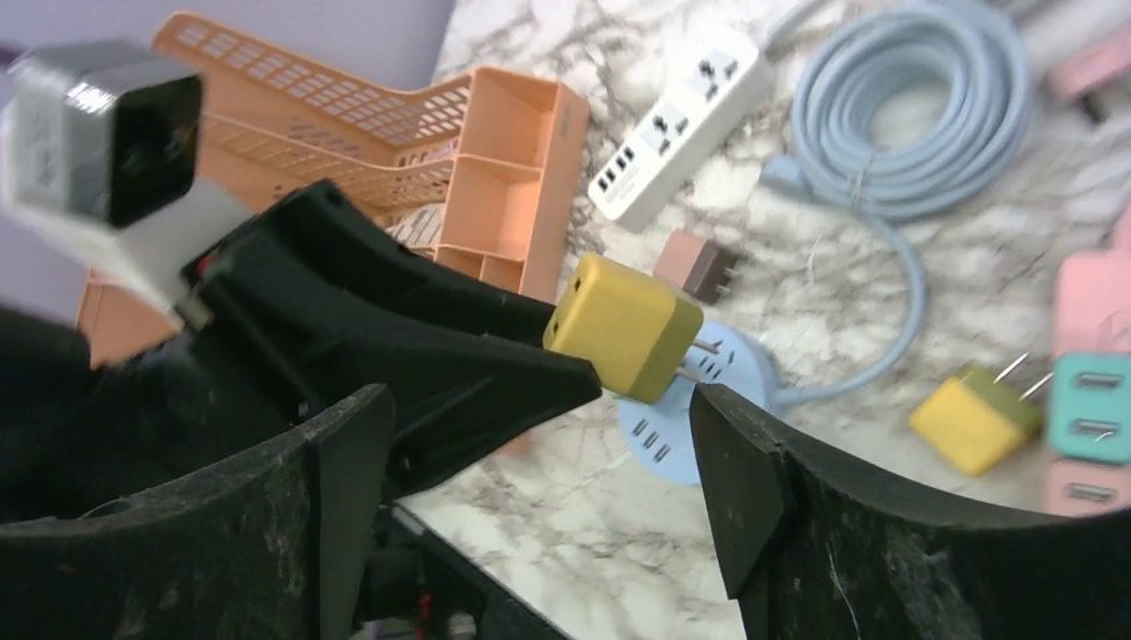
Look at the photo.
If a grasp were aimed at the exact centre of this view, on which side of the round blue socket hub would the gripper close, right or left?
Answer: left
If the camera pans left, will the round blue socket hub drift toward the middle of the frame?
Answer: no
